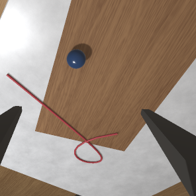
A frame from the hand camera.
How much farther from the viewer is the point at (32, 138) than the ball @ (76, 59)? (Unit: meters) A rough figure will do.

0.18

How much farther from the viewer is the point at (53, 74) than the point at (126, 6)? (Unit: meters) A rough figure will do.

0.07

How much farther from the viewer is the point at (6, 185) than the point at (169, 65)? (Unit: meters) A rough figure will do.

1.51

How much farther from the viewer is the point at (24, 191) than the point at (71, 97)? (Unit: meters) A rough figure will do.

1.58

